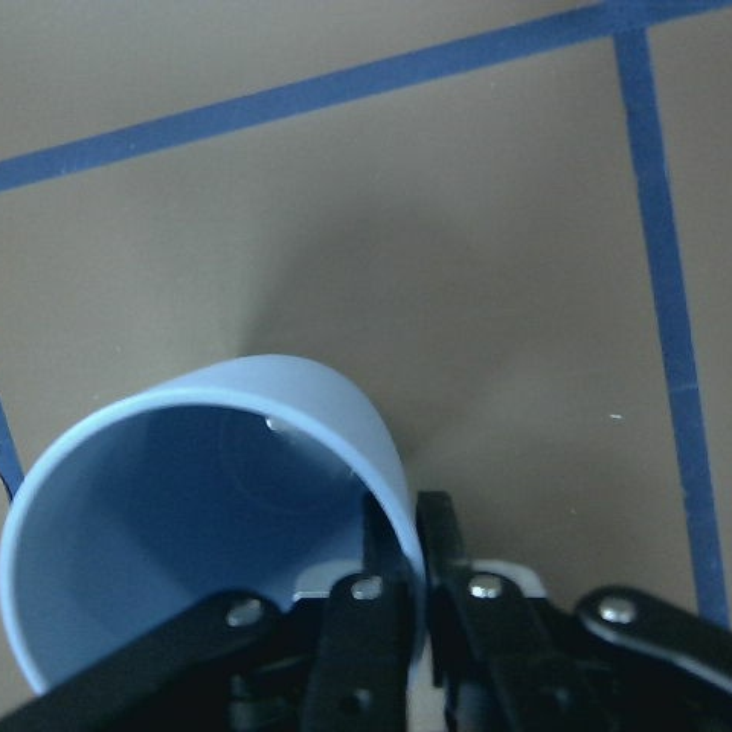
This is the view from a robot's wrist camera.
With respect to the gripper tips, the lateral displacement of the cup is 5.9 centimeters left.
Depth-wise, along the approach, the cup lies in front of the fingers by 7.6 centimeters.
